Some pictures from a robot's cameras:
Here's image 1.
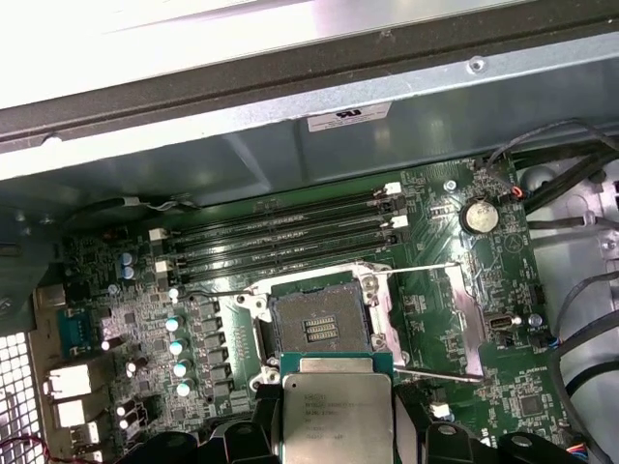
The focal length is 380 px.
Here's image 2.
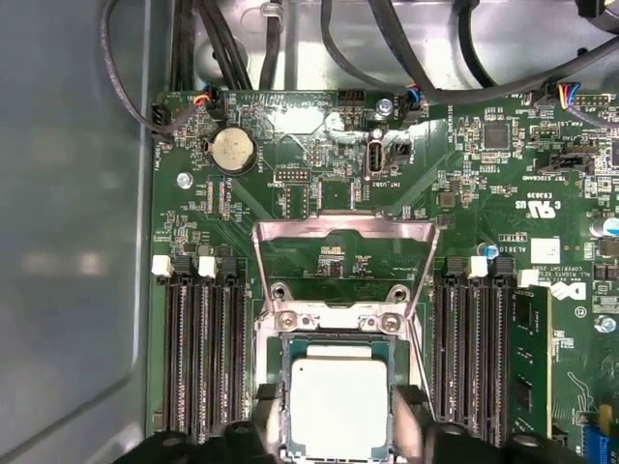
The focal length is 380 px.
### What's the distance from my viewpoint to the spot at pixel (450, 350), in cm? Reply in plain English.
From the lens, the spot at pixel (450, 350) is about 17.2 centimetres away.

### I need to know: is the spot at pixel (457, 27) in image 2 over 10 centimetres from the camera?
Yes.

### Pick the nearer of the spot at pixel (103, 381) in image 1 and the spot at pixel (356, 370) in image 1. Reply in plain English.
The spot at pixel (103, 381) in image 1 and the spot at pixel (356, 370) in image 1 differ in depth, and the closer of them is the spot at pixel (356, 370) in image 1.

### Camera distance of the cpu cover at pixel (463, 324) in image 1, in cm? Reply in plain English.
The picture puts the cpu cover at pixel (463, 324) in image 1 at a depth of 24.2 centimetres.

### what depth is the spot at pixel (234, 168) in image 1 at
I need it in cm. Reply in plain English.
The spot at pixel (234, 168) in image 1 sits 17.7 centimetres from the camera.

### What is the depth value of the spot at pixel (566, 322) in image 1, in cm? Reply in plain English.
As far as I can tell, the spot at pixel (566, 322) in image 1 is 25.2 centimetres from the camera.

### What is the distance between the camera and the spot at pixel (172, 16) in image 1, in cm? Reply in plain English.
As far as I can tell, the spot at pixel (172, 16) in image 1 is 28.1 centimetres from the camera.

